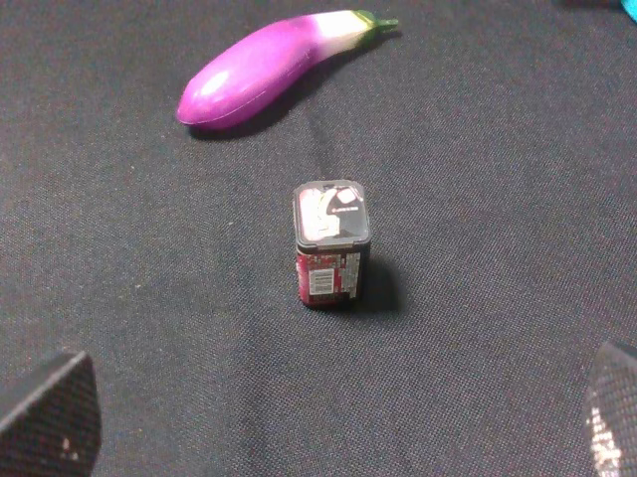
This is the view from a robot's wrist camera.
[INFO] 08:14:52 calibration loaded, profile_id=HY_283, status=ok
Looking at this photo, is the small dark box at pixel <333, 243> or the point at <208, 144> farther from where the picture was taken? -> The point at <208, 144>
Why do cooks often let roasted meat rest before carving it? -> Resting helps the meat hold on to its juices when it is cut.
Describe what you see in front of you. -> A small container with a clear lid stands on a dark cloth, with a toy-like eggplant lying behind it and gripper fingers at the lower corners.
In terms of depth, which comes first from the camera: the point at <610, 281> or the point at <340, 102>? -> The point at <610, 281>
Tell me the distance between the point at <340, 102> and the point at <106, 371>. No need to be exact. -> 11 inches
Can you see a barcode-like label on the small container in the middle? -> Yes, there is a pale striped label on its front.
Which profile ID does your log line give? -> HY_283
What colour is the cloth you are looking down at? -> Black or dark grey.
